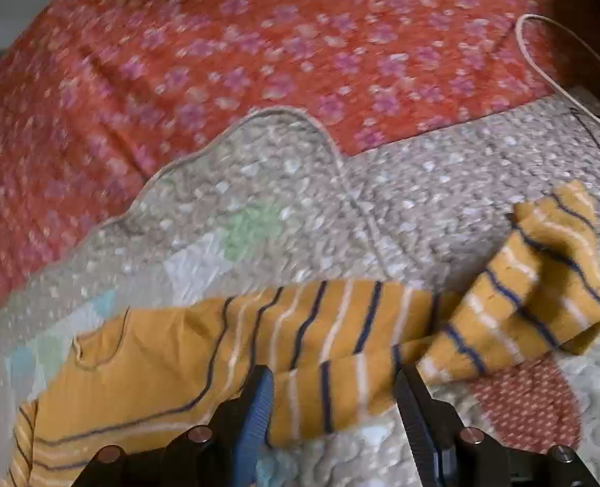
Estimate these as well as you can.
How far from the surface at (248,418) is the surface at (348,326)? Tell me briefly.
=> They're about 13.2 centimeters apart.
If I drew a straight line from the surface at (274,211) to the surface at (79,398), how long would it be? Tell me briefly.
=> Just about 33.1 centimeters.
What's the difference between how far the surface at (308,217) is and how far the surface at (348,326) is from the camera? Tell me briefly.
=> 12.6 centimeters more distance.
Is the camera closer to the surface at (540,187) than to the surface at (248,418)?
=> no
What's the length of the vector from the surface at (308,217) to the surface at (223,285)? Tell me briefly.
=> Roughly 11.7 centimeters.
